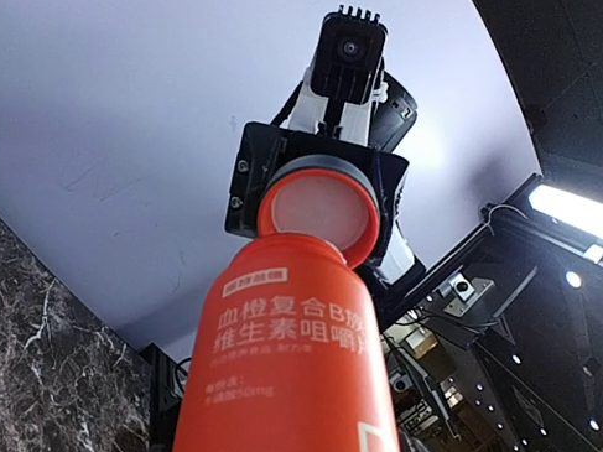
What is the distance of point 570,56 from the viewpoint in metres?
2.45

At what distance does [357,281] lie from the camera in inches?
4.57

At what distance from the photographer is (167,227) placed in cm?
72.6

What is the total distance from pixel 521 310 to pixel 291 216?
5085 millimetres

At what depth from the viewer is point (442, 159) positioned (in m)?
0.84

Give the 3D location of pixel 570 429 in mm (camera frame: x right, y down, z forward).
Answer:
(3388, 2471, 4147)

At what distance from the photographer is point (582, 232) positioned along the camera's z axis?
25.24 inches

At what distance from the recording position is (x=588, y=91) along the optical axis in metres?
2.50

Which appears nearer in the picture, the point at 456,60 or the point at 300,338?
the point at 300,338

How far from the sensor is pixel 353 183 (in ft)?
0.54

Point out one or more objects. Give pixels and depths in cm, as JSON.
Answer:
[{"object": "grey cap", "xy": [317, 164], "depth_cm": 16.8}]

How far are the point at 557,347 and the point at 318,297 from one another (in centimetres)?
496.4

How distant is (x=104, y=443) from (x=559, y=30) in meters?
3.27

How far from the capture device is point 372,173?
9.31 inches

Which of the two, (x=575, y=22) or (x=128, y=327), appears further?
(x=575, y=22)

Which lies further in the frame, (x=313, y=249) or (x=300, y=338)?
(x=313, y=249)

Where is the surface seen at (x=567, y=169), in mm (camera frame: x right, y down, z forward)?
(1942, -423, 2670)

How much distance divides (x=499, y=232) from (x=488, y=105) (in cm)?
27.5
